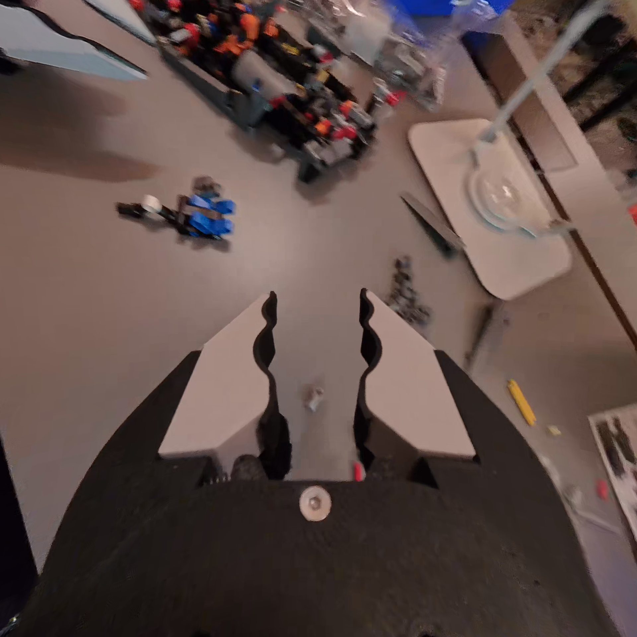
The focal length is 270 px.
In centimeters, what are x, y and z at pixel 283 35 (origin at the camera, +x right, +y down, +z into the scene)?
(-3.1, -25.3, 23.8)

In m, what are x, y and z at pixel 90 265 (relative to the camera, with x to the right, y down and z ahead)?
(-0.152, -0.035, 0.179)

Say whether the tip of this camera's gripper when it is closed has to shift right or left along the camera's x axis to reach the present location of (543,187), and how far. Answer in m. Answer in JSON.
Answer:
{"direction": "right", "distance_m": 0.313}

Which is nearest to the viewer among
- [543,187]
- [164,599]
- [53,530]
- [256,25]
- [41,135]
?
[164,599]

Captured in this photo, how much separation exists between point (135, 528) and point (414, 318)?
0.231m

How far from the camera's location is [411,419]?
0.069m

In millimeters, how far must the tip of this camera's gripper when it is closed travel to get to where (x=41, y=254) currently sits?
181

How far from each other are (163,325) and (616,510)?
45.0 cm

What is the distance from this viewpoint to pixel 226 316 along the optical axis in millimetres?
198

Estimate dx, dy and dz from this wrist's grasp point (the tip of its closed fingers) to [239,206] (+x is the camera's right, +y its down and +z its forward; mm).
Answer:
(-67, -78, 70)

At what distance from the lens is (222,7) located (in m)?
0.213

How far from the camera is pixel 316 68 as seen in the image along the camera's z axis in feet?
0.741

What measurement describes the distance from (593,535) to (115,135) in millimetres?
538

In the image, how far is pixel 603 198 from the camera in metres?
0.411

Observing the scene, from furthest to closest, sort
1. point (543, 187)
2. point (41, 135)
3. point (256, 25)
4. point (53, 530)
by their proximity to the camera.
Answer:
point (543, 187) → point (256, 25) → point (41, 135) → point (53, 530)

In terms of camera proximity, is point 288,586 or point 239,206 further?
point 239,206

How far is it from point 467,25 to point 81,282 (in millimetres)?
507

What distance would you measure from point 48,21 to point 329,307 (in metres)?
0.231

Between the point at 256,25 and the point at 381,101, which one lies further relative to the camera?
the point at 381,101

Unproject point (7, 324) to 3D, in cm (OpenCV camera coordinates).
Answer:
(-18.3, 0.4, 15.8)

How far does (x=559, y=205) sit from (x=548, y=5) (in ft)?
13.370

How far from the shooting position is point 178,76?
0.235 m

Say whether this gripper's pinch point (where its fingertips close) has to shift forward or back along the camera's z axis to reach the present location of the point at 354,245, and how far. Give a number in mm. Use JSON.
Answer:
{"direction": "forward", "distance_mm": 97}

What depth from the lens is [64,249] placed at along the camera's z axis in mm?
176

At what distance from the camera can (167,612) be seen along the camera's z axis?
0.038 metres

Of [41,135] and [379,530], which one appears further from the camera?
[41,135]

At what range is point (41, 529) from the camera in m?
0.141
